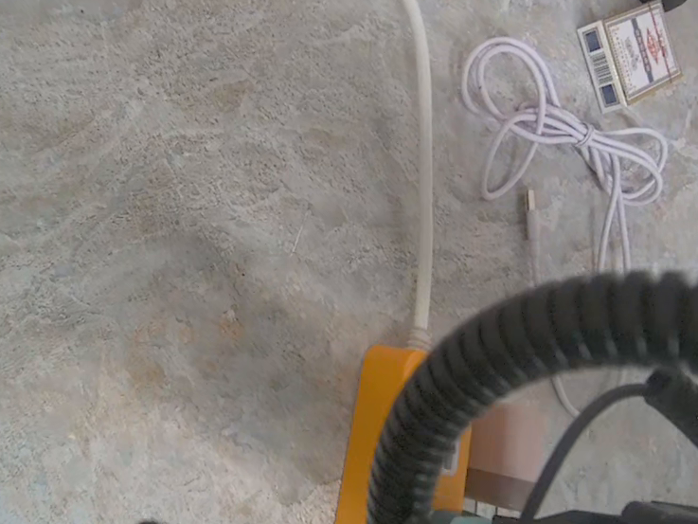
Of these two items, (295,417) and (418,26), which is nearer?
(295,417)

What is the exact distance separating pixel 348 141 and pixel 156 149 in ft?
0.322

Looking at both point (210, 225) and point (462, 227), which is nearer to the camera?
point (210, 225)

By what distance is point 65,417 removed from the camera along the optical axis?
0.228 metres

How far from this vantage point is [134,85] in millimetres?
244

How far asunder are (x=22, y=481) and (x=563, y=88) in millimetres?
362

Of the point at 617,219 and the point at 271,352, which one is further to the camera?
the point at 617,219

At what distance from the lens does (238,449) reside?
10.56 inches

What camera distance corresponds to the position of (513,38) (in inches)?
14.04

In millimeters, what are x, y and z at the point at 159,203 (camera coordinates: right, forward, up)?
(-77, 249, 22)

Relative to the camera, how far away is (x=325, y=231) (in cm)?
29.8

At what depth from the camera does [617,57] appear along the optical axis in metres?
0.433

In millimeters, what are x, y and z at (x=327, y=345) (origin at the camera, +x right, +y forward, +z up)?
(-12, 297, -35)

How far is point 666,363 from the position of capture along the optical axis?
78 mm

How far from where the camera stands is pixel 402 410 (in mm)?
101

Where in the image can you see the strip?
(354,473)

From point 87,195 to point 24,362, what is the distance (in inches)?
2.35

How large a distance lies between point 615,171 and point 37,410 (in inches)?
13.75
